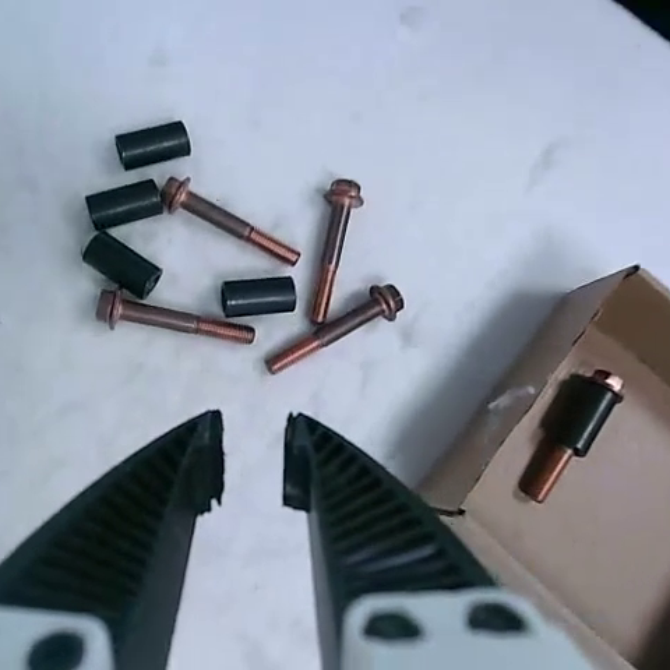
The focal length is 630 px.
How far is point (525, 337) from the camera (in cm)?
33.0
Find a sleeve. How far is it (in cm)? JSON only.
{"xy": [258, 296], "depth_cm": 30.0}
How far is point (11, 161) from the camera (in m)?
0.32
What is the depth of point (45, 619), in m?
0.07
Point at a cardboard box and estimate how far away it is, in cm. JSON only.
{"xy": [666, 545], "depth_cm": 31.6}
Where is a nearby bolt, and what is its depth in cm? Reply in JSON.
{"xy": [334, 323], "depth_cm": 30.9}
